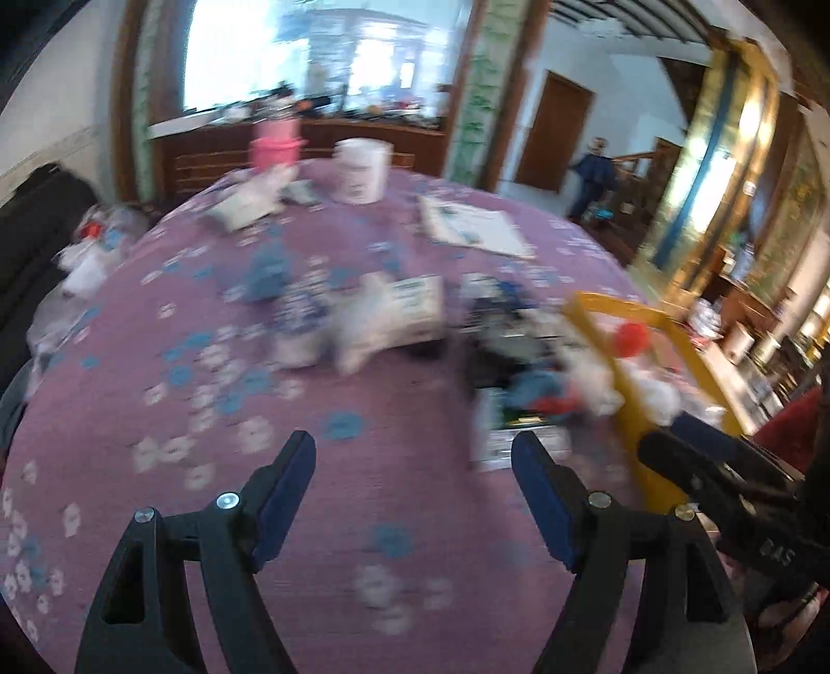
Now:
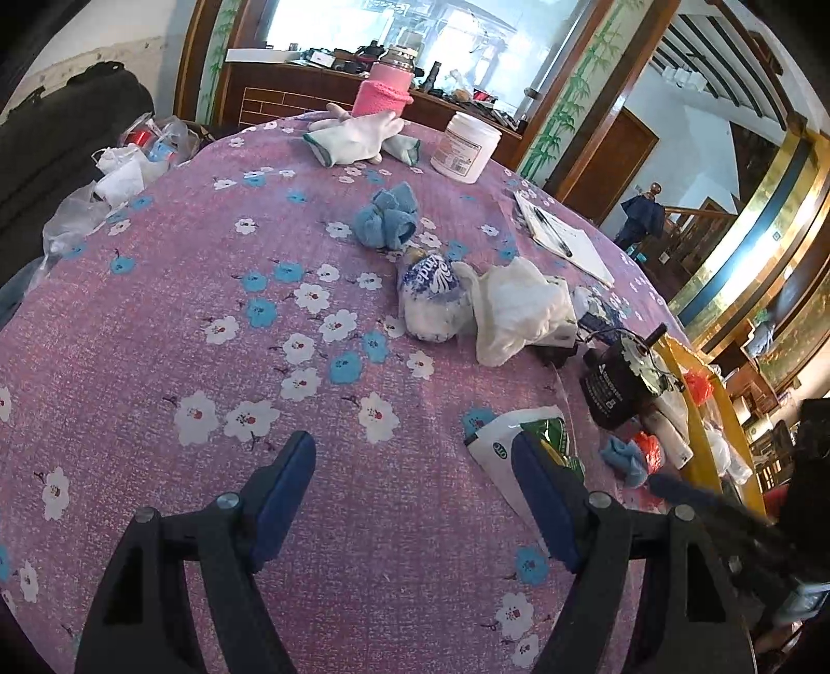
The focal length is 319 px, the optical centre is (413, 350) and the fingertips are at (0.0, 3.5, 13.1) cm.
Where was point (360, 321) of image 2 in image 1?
[248, 364]
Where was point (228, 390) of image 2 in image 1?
[162, 433]
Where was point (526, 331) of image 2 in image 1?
[363, 342]
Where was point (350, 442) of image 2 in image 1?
[235, 454]
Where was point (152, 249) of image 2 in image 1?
[105, 346]
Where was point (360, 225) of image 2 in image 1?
[247, 285]
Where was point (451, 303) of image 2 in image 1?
[307, 333]
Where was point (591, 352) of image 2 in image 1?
[470, 337]
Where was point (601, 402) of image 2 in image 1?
[477, 382]
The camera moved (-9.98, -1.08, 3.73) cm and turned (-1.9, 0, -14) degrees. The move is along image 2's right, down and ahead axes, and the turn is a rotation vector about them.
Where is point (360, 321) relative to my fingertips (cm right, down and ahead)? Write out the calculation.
Same point in image 1: (248, 364)
Lens distortion: too large to triangulate
Estimated depth ≈ 19.3 cm
Right of the camera = (x - centre x) * depth / focal length = (360 - 413) * 19.3 / 319 = -3.2 cm
Down from the camera = (y - centre y) * depth / focal length = (321 - 350) * 19.3 / 319 = -1.8 cm
From the fingertips = (right, down, depth) - fingertips = (-3.2, -1.8, 19.3) - (0.0, 3.5, 13.1) = (-3.2, -5.3, 6.2) cm
Is that point where the fingertips would close? no
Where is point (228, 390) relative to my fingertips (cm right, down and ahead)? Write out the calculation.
Same point in image 1: (162, 433)
Lens distortion: too large to triangulate
Estimated depth ≈ 13.4 cm
Right of the camera ≈ -8.9 cm
Down from the camera ≈ 2.0 cm
From the fingertips = (right, down, depth) - fingertips = (-8.9, 2.0, 13.4) - (0.0, 3.5, 13.1) = (-8.9, -1.5, 0.3) cm
Is that point where the fingertips would close? no
